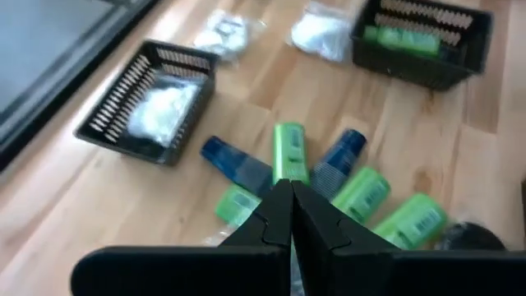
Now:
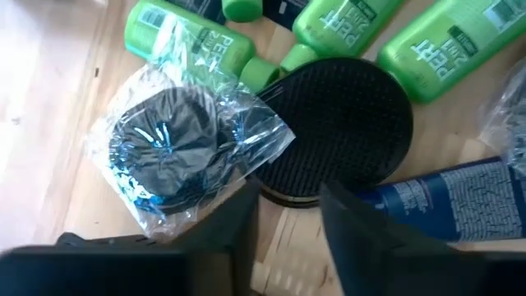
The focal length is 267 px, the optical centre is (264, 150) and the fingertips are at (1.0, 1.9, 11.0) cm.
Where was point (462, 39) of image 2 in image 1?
[404, 238]
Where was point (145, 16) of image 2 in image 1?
[235, 197]
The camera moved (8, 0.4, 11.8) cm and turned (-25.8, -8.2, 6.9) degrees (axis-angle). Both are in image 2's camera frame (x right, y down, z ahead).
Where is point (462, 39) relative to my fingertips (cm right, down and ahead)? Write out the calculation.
In image 1: (404, 238)
Lens distortion: small
With the camera's turn undone = (404, 238) rotated by (25.8, 8.2, -6.9) degrees = (455, 96)
Parallax in y = 96 − 39 = 57 px
Pixels from centre = 96 − 150 = -54 px
Depth = (focal length × move down − pixels from centre × move ahead) ÷ parallax = (267 × 0.4 − (-54) × 11.8) ÷ 57 = (106.8 − (-637.2)) ÷ 57 = 744 ÷ 57 = 13.1 cm
Right of the camera ≈ 9.8 cm
Down from the camera ≈ -5.6 cm
From the fingertips = (right, down, depth) − fingertips = (9.8, -5.6, 13.1) − (1.0, 1.9, 11.0) = (8.8, -7.5, 2.1) cm
Would the fingertips close on that exact spot? no
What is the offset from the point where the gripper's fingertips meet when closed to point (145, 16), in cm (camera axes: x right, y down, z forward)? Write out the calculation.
In image 1: (235, 197)
Lens distortion: small
With the camera's turn undone = (235, 197) rotated by (25.8, 8.2, -6.9) degrees = (272, 75)
Parallax in x = 272 − 145 = 127 px
Pixels from centre = 272 − 264 = 8 px
Depth = (focal length × move right − pixels from centre × move ahead) ÷ parallax = (267 × 8 − 8 × 11.8) ÷ 127 = (2136 − 94.4) ÷ 127 = 2041.6 ÷ 127 = 16.1 cm
Right of the camera ≈ -7.3 cm
Down from the camera ≈ -8.2 cm
From the fingertips = (right, down, depth) − fingertips = (-7.3, -8.2, 16.1) − (1.0, 1.9, 11.0) = (-8.3, -10.1, 5.1) cm
Would the fingertips close on that exact spot? no
